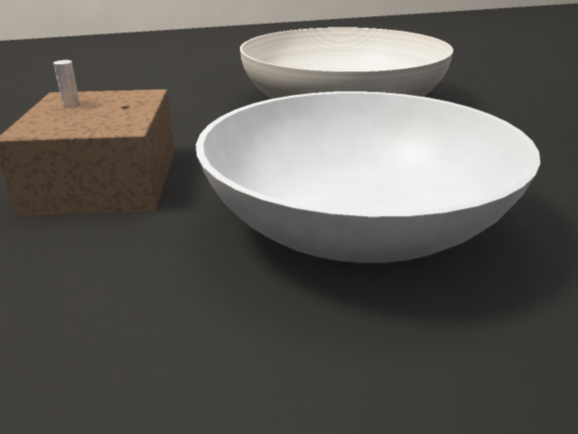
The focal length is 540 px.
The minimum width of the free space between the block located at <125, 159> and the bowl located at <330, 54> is 7 cm.
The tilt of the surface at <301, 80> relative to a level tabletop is 78 degrees.
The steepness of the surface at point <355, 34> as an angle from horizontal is 82 degrees.
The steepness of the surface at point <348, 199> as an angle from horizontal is 0 degrees.
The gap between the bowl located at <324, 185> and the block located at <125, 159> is 3 cm.
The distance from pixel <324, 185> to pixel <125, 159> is 10 cm.
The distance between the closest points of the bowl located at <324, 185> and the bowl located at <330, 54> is 4 cm.
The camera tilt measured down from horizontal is 29 degrees.
